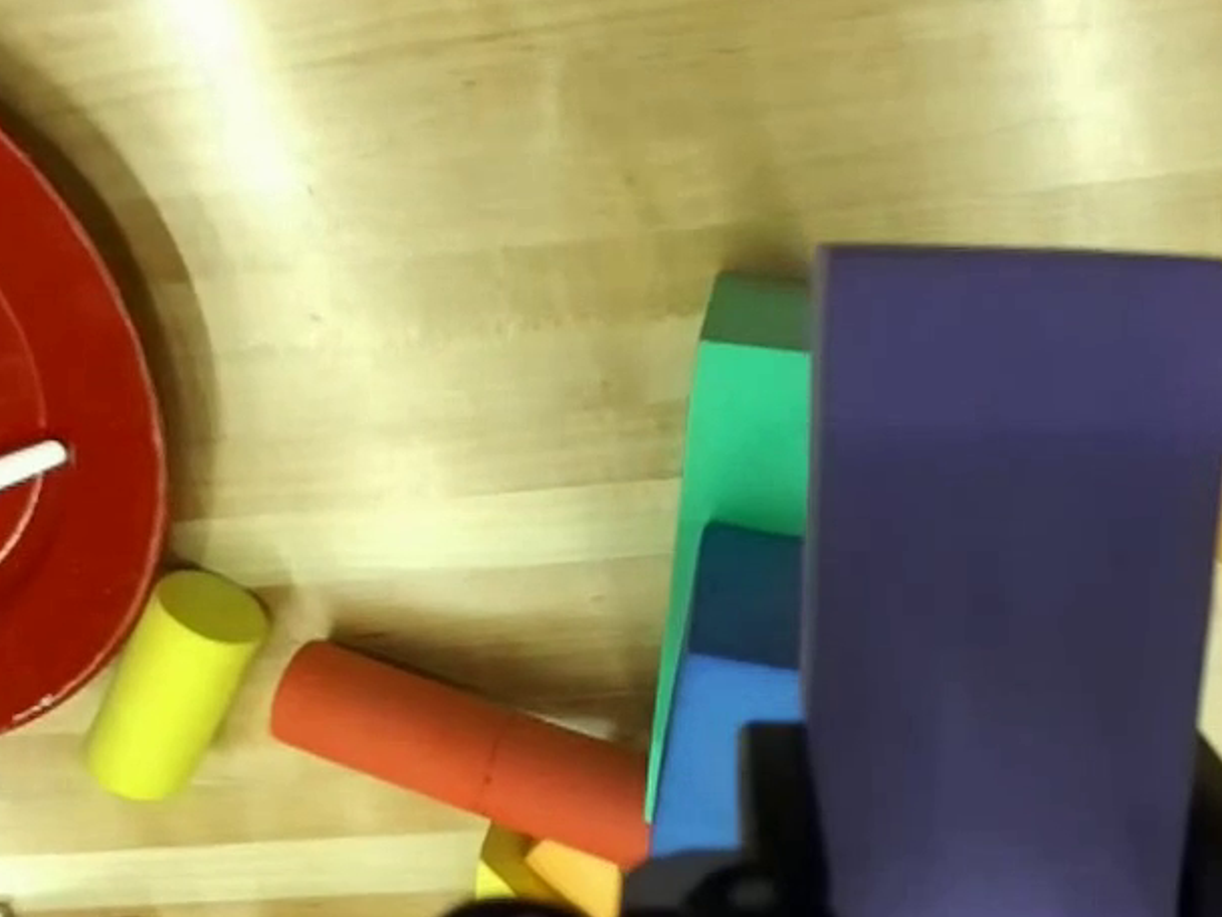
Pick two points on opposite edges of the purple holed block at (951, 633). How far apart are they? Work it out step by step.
True size ≈ 3.8 cm
Opposite edges: (803, 627), (1207, 644)
Size in the image = √((1207 − 803)² + (644 − 627)²) = 404 px
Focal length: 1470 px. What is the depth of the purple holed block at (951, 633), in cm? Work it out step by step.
Depth = focal length × true size / size in the image = 1470 × 3.8 / 404 = 13.8 cm
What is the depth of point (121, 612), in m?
0.484
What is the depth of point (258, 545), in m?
0.498
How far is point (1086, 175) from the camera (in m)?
0.424
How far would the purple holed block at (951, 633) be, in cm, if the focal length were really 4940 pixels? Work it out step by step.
Depth = focal length × true size / size in the image = 4940 × 3.8 / 404 = 46.5 cm
